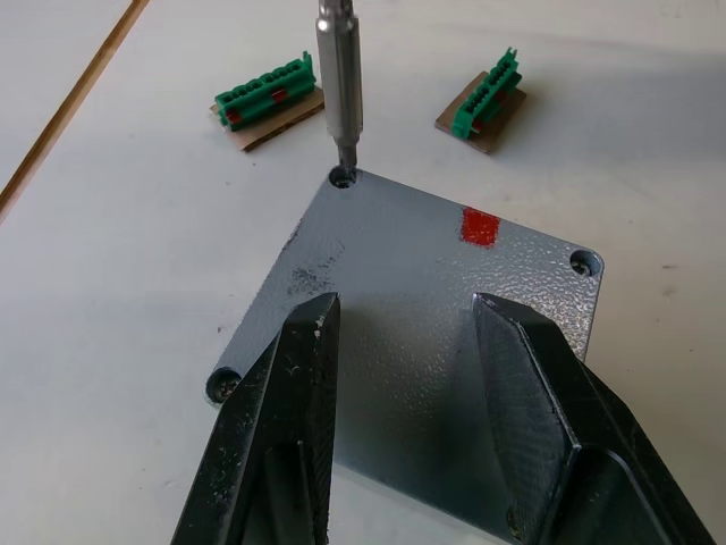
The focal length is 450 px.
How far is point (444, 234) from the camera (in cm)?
11.1
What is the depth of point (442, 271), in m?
0.107
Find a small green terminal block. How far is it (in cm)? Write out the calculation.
Pixel: (251, 101)
Opposite edges: (219, 117), (312, 69)
Apparent size = √((312 - 219)² + (117 - 69)²) = 105 px
Actual size ≈ 4.5 cm
Distance from the camera = focal length · actual size / apparent size = 450 · 4.5 / 105 = 19.3 cm
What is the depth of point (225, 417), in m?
0.064
